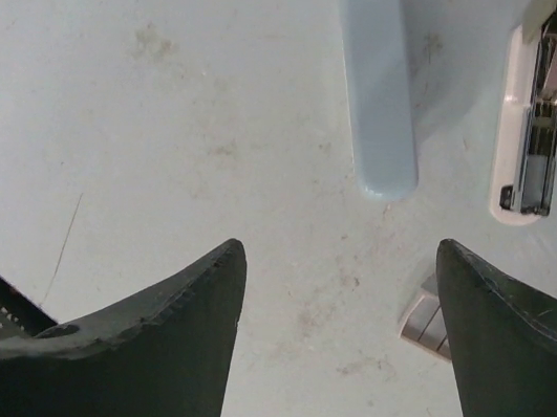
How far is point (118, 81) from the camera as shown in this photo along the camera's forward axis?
0.256m

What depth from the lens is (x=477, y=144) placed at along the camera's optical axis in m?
0.232

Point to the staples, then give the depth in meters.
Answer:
[426, 322], 0.251 meters

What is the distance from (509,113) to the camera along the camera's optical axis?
218 millimetres

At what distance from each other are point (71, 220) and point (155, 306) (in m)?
0.205

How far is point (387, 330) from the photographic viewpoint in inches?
10.34

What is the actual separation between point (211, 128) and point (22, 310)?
0.162 m

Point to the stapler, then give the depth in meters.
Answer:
[530, 141], 0.204 meters

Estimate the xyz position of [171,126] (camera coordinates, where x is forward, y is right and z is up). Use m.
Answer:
(0.256, -0.057, 0.045)

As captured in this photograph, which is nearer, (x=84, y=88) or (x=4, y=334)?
(x=84, y=88)

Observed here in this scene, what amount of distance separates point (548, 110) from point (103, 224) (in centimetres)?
24.7

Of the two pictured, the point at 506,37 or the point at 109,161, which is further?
the point at 109,161

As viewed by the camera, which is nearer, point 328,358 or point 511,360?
point 511,360

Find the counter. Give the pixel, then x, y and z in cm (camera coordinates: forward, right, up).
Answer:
(51, 67), at (26.0, -12.1, 7.7)

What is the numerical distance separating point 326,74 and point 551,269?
16.8 cm

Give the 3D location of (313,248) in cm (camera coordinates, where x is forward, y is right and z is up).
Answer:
(25.9, 2.0, -2.3)

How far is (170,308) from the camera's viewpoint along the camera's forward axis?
0.093 meters

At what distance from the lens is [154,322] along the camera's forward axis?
0.284 feet

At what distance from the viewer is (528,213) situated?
0.211m

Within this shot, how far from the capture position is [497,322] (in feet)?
0.277
